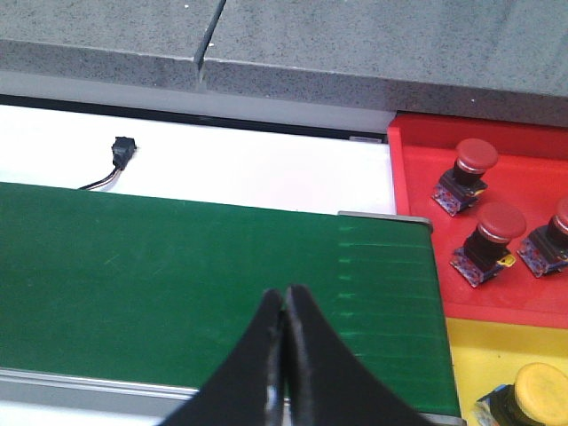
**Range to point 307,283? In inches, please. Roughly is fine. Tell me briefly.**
13 inches.

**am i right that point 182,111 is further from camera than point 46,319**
Yep

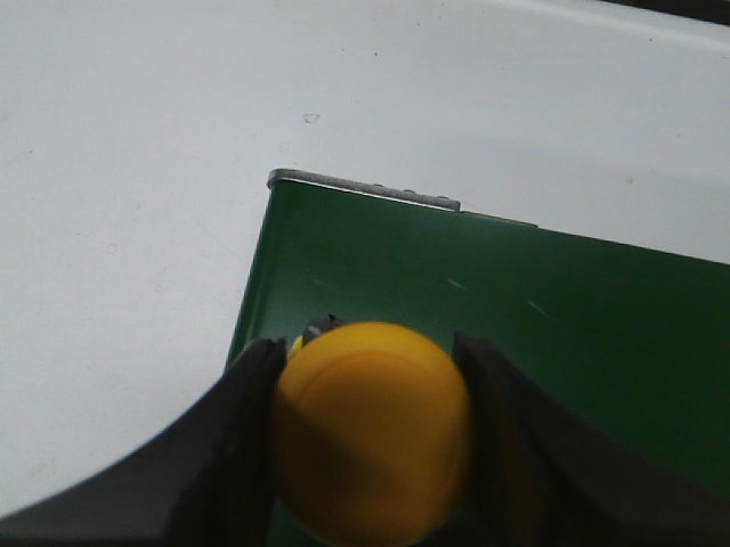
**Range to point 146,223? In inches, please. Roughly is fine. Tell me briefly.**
12 inches.

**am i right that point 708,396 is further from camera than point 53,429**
Nope

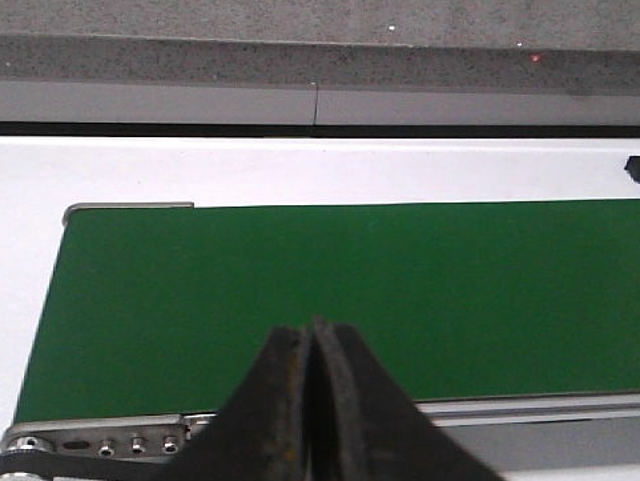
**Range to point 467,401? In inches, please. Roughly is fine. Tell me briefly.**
13 inches.

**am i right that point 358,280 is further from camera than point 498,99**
Nope

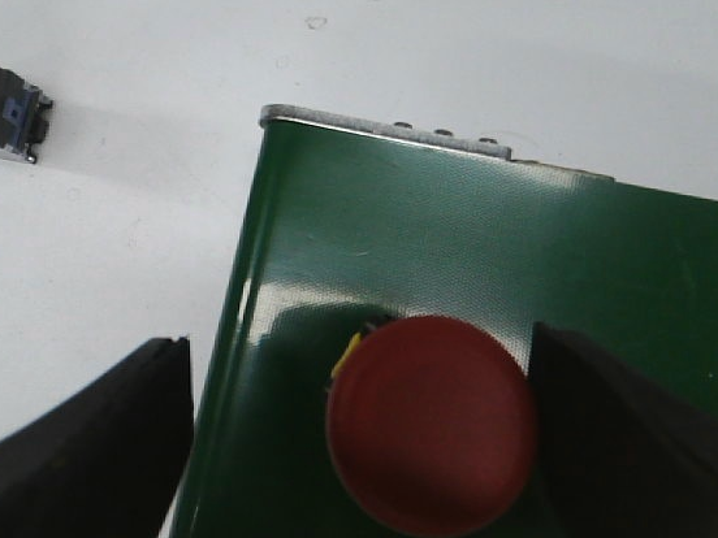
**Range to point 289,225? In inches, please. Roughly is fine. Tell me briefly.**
8 inches.

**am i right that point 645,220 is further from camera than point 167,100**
Nope

